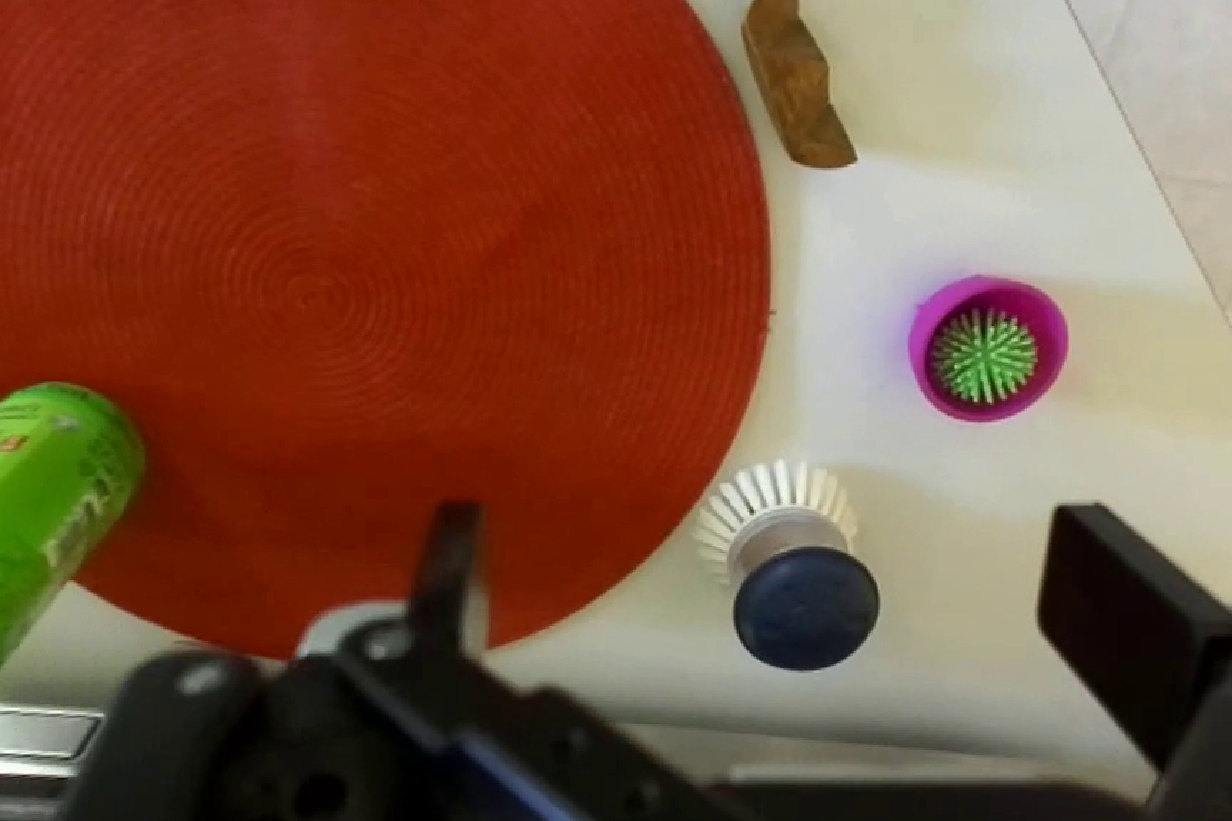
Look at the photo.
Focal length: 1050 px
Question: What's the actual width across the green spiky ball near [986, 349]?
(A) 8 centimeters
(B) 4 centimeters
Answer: B

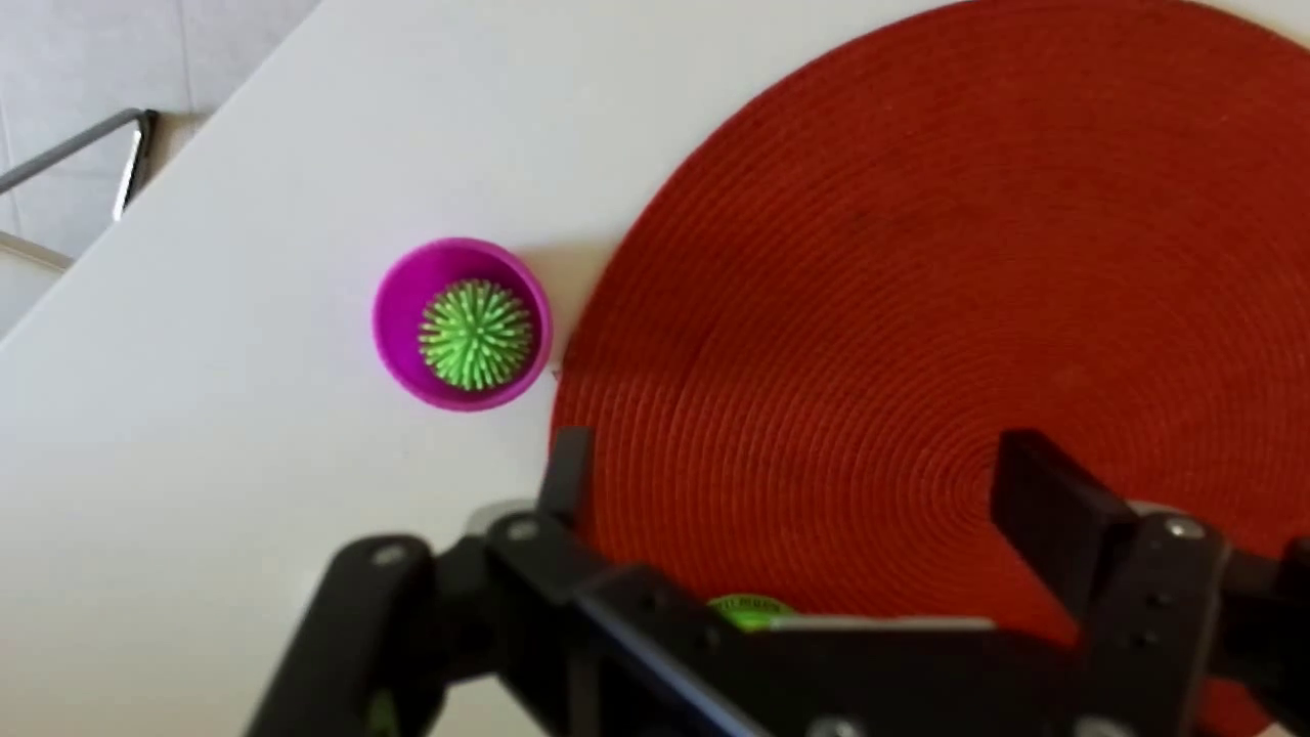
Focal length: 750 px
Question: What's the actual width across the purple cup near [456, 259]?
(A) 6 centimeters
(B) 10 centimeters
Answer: A

